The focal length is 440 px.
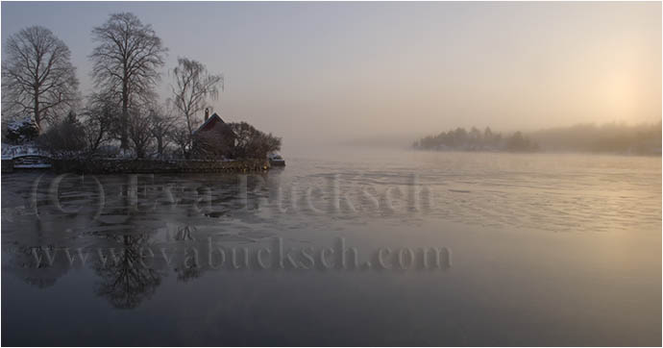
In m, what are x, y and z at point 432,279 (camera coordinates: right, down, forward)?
(1.57, 1.63, 6.77)

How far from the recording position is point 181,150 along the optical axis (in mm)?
30203

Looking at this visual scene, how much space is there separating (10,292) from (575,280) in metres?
8.23

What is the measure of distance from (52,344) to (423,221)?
29.8ft

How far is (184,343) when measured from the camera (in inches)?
178

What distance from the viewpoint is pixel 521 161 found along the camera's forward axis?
60.5m

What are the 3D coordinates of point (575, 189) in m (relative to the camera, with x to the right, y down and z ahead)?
(11.76, 0.77, 21.12)

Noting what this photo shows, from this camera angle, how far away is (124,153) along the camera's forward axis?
92.5 feet

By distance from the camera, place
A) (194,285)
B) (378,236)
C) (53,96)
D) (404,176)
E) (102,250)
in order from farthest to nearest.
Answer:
(53,96) > (404,176) > (378,236) > (102,250) > (194,285)

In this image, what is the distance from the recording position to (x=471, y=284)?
6586mm

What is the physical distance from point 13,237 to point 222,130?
84.8 feet

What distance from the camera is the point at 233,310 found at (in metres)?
5.36

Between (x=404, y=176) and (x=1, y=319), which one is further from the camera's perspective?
(x=404, y=176)

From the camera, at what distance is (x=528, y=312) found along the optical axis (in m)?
5.52

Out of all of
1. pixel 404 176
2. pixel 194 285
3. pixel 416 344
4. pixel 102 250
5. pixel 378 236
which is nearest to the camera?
pixel 416 344

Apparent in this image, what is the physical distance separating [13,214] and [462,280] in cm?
1120

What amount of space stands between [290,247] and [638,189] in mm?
20598

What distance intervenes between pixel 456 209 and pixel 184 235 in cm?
875

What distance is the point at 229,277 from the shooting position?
6609 millimetres

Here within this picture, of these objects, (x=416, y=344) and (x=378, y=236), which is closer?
(x=416, y=344)

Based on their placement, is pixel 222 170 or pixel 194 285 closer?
pixel 194 285

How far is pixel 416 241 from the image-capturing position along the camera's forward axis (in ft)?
30.8

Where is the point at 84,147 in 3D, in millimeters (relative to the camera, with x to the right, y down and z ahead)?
(-15228, -1626, 26922)
